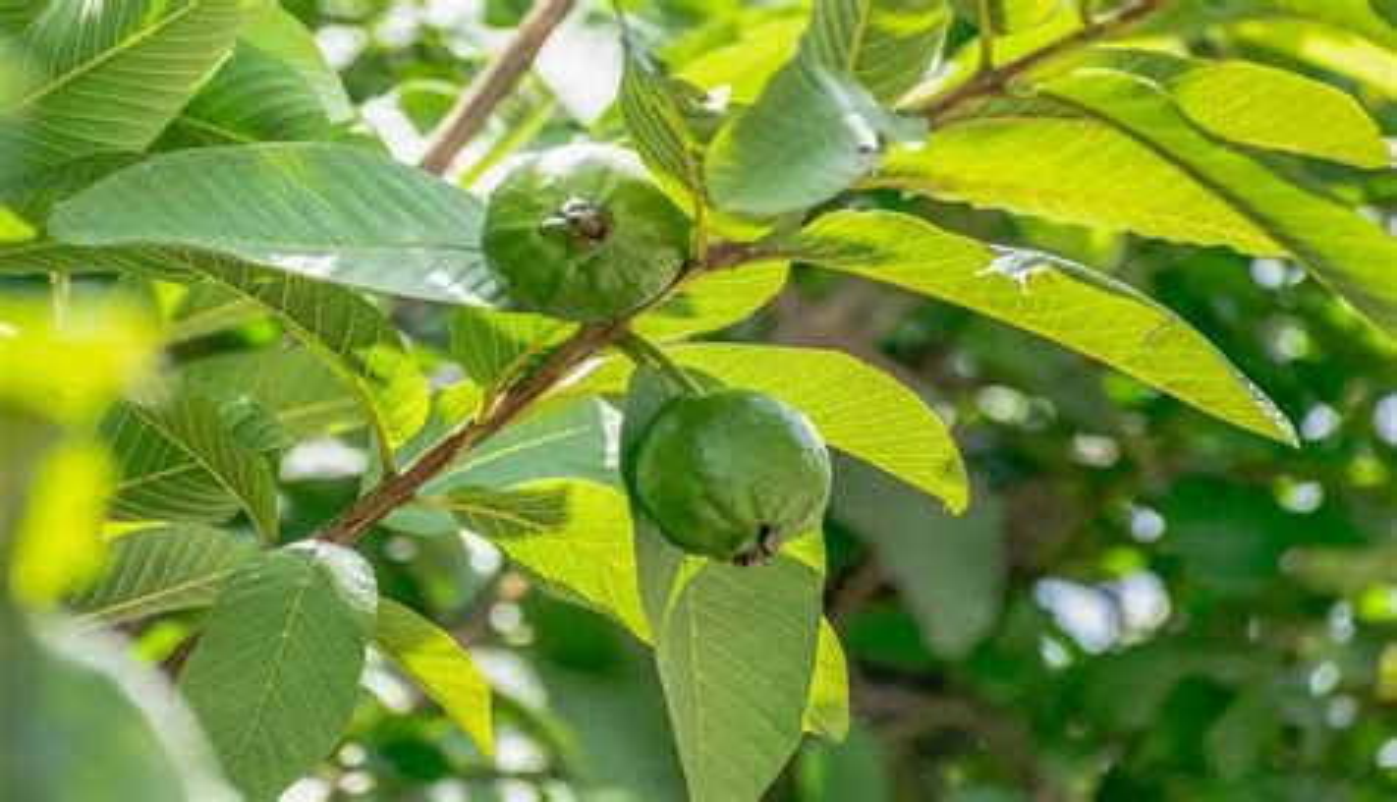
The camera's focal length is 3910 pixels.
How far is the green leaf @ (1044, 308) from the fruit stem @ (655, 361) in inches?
About 3.8 inches.

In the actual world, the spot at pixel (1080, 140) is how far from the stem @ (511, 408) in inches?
About 6.4 inches.

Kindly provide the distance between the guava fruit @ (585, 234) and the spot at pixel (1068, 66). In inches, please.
4.9 inches or so.

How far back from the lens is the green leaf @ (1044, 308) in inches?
Maybe 37.1 inches.

